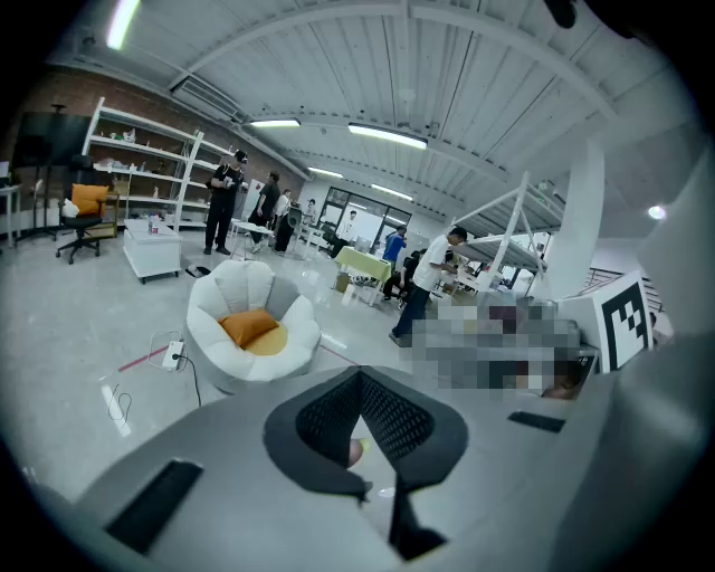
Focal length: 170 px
1. Compute the depth of the pillow near (248, 327) in camera coordinates.
0.80m or so.
